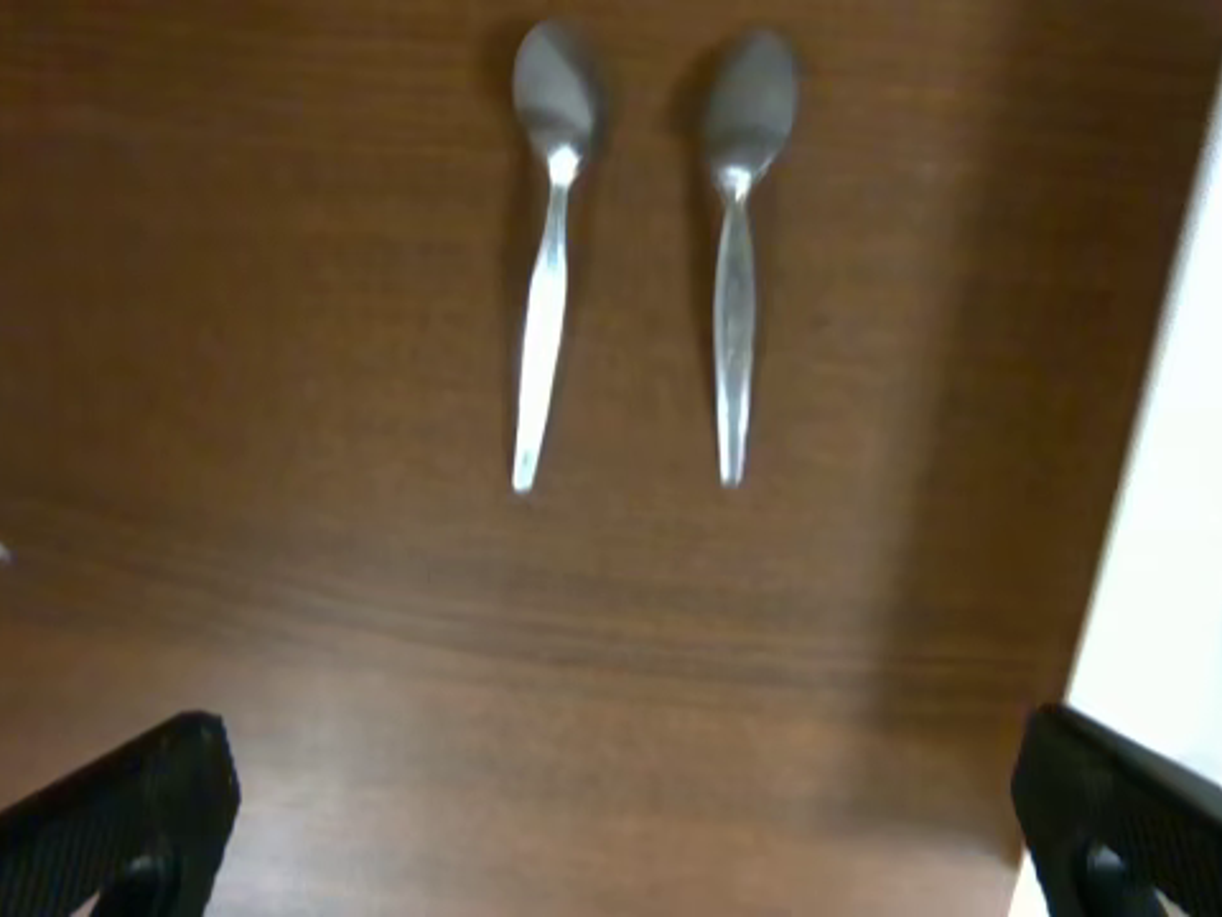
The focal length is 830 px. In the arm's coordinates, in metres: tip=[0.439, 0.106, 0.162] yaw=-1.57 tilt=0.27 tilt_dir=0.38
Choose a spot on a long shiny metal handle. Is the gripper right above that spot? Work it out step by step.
Long shiny metal handle: pixel (734, 284)
Spot straight below the gripper: (685, 458)
Gap right in the image ~ 0.013 m
Gap up in the image ~ 0.054 m
Image right, in the arm's axes = (cos(yaw), sin(yaw)) = (cos(-1.57), sin(-1.57)) = (0.001, -1.000)
Image up, in the arm's axes = (-sin(yaw), cos(yaw)) = (1.000, 0.001)
Move = gap right * image right + gap up * image up = 0.013 * (0.001, -1.000) + 0.054 * (1.000, 0.001) = (0.054, -0.013) m
Goal = tip + move = (0.439, 0.106) + (0.054, -0.013) = (0.493, 0.093) m
Length of the move = sqrt(0.054**2 + (-0.013)**2) = 0.056 m
Lined up (within 0.02 m)? 0.056 >= 0.02, so no
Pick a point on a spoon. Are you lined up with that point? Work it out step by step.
Spoon: pixel (749, 103)
Spot straight below the gripper: (685, 458)
Gap right in the image ~ 0.016 m
Gap up in the image ~ 0.105 m
Image right, in the arm's axes = (cos(yaw), sin(yaw)) = (cos(-1.57), sin(-1.57)) = (0.001, -1.000)
Image up, in the arm's axes = (-sin(yaw), cos(yaw)) = (1.000, 0.001)
Move = gap right * image right + gap up * image up = 0.016 * (0.001, -1.000) + 0.105 * (1.000, 0.001) = (0.105, -0.016) m
Goal = tip + move = (0.439, 0.106) + (0.105, -0.016) = (0.544, 0.090) m
Length of the move = sqrt(0.105**2 + (-0.016)**2) = 0.106 m
Lined up (within 0.02 m)? 0.106 >= 0.02, so no
